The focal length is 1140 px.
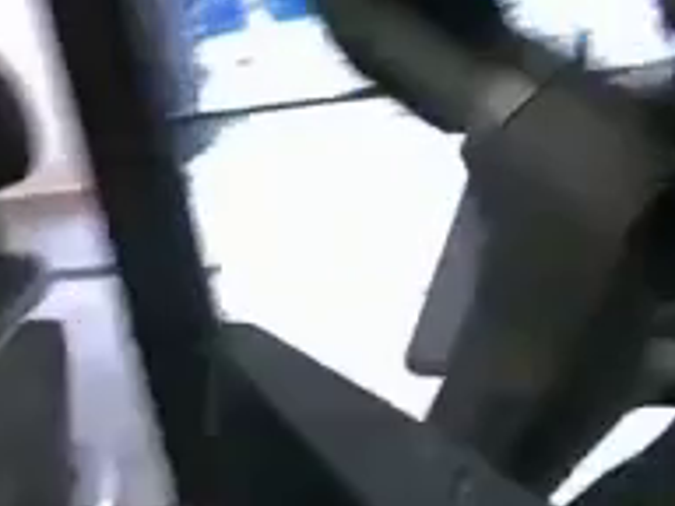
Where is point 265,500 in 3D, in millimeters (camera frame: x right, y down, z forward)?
(-6, 19, 91)

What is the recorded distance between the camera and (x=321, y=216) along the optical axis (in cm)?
325.2

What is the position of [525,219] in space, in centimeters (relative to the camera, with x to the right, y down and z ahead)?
(2.5, -0.5, 17.6)

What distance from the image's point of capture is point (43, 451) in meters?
0.078

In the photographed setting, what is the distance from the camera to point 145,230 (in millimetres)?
455

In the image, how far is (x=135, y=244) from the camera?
0.457 m

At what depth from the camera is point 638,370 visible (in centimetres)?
17.8

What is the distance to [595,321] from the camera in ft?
0.561

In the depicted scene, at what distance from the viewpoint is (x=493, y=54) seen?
0.188 meters

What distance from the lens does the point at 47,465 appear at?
0.253 ft

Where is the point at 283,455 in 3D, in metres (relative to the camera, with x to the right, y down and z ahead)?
(-0.004, 0.015, 0.086)

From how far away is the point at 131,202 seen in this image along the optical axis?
44.9 centimetres
